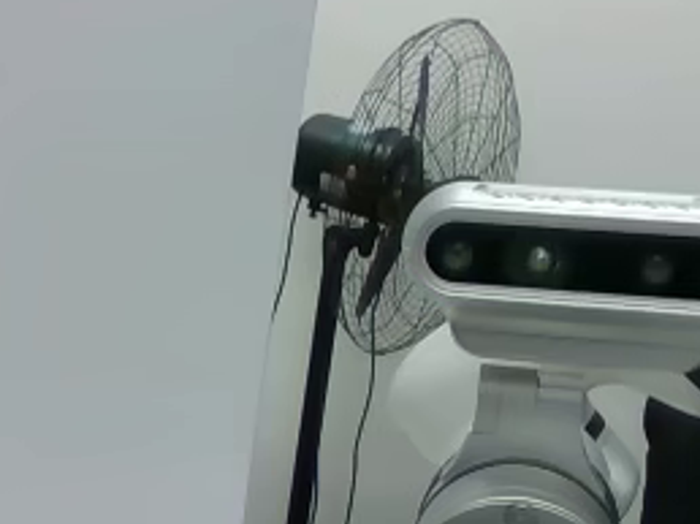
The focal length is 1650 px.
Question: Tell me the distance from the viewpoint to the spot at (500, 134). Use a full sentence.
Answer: The camera depth at the spot at (500, 134) is 2.34 meters.

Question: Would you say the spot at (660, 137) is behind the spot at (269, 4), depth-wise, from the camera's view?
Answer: yes

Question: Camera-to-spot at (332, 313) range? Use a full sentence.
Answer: The estimated depth of the spot at (332, 313) from the camera is 2.42 meters.

